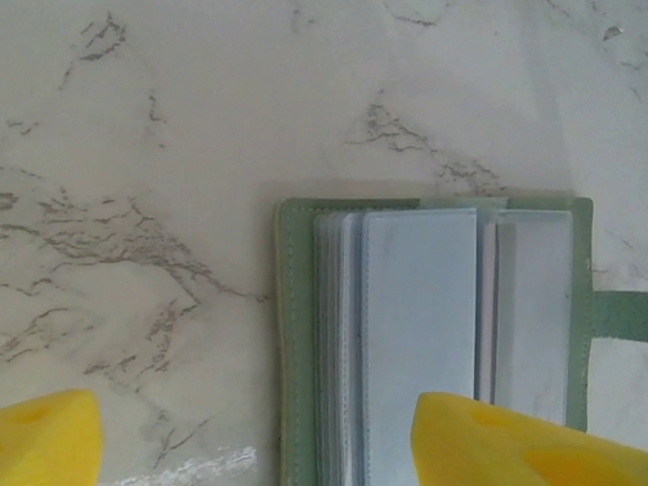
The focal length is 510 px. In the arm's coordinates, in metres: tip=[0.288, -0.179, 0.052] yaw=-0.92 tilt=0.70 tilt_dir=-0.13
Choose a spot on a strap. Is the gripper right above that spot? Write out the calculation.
Strap: pixel (630, 315)
Spot straight below the gripper: (175, 367)
Offset right in the picture ≈ 0.198 m
Offset up in the picture ≈ 0.003 m
Picture right, in the arm's axes = (cos(yaw), sin(yaw)) = (cos(-0.92), sin(-0.92)) = (0.606, -0.796)
Picture up, in the arm's axes = (-sin(yaw), cos(yaw)) = (0.796, 0.606)
Move = offset right × picture right + offset up × picture up = 0.198 × (0.606, -0.796) + 0.003 × (0.796, 0.606) = (0.122, -0.156) m
Goal = tip + move = (0.288, -0.179) + (0.122, -0.156) = (0.410, -0.335) m
Distance to move = √(0.122² + (-0.156)²) = 0.198 m
Lined up (within 0.02 m)? 0.198 ≥ 0.02, so no
